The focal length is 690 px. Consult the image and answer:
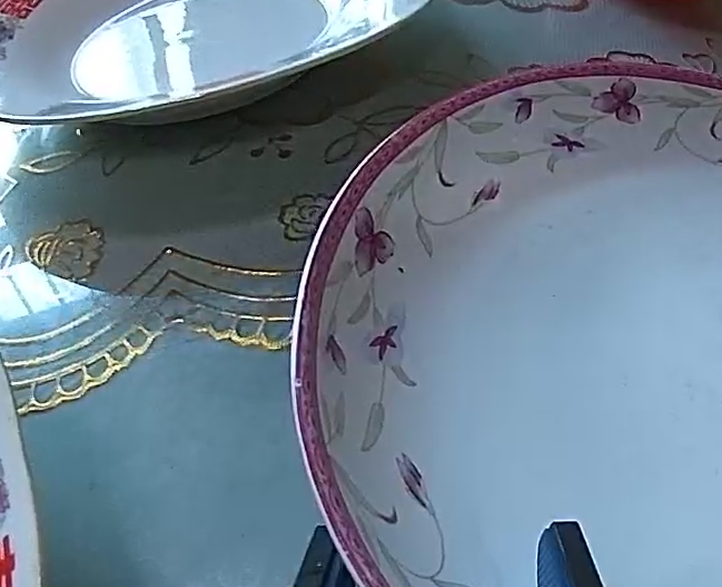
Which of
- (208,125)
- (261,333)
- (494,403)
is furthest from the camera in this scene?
(208,125)

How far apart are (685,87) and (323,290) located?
0.14 meters

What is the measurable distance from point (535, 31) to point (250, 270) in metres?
0.17

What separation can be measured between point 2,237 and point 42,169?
3.3 centimetres

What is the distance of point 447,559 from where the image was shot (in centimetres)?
12.5

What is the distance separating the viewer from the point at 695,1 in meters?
0.30

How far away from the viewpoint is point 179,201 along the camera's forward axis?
20.7cm

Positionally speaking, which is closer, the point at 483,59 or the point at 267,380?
the point at 267,380

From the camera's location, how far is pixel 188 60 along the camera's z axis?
246mm

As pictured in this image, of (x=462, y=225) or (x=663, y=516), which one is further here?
(x=462, y=225)

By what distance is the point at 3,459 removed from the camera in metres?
0.11

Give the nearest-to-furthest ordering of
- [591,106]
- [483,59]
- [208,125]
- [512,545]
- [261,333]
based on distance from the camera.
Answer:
[512,545] → [261,333] → [591,106] → [208,125] → [483,59]

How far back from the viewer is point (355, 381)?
0.482 ft

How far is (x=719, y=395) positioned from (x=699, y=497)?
0.092ft

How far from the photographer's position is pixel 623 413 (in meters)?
0.14

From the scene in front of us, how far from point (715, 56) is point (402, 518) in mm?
249

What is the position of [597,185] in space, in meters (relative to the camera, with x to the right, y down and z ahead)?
(0.068, -0.032, 0.187)

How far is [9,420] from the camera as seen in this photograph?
112 millimetres

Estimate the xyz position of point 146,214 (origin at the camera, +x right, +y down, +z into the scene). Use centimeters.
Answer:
(-6.7, -2.5, 20.4)

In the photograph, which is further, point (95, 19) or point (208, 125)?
point (95, 19)

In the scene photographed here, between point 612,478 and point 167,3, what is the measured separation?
0.869 ft

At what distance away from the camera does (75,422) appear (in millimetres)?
157

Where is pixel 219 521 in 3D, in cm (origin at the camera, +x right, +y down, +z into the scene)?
(-3.1, 4.8, 13.9)
